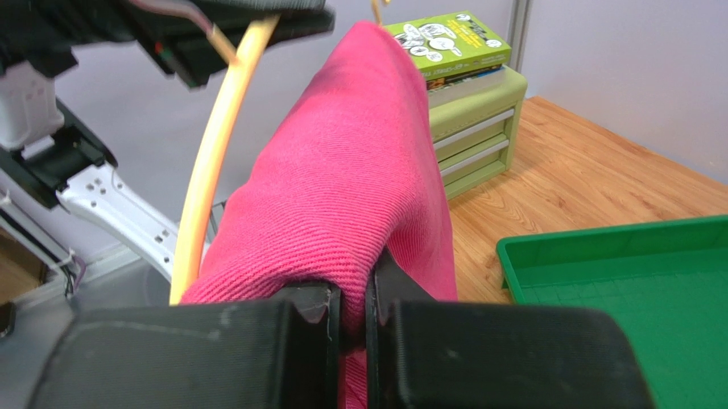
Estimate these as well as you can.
Judging by depth only, is the spot at pixel (140, 62) nearer to the viewer than the spot at pixel (362, 221)?
a: No
b: Yes
a: No

Of the spot at pixel (397, 329) and the spot at pixel (609, 190), which sits deeper in the scene?
a: the spot at pixel (609, 190)
b: the spot at pixel (397, 329)
a: the spot at pixel (609, 190)

Distance between the spot at pixel (338, 36) and the spot at pixel (140, 62) please
a: 585 mm
b: 322 mm
c: 178 mm
b: 322 mm

I need to know which is nearer the camera, the spot at pixel (83, 144) or the spot at pixel (338, 36).
a: the spot at pixel (338, 36)
b: the spot at pixel (83, 144)
b: the spot at pixel (83, 144)

In this picture, how far from the camera is the spot at pixel (487, 311)?
a: 160 mm
b: 15 mm
c: 73 mm
d: 34 mm
d: 34 mm

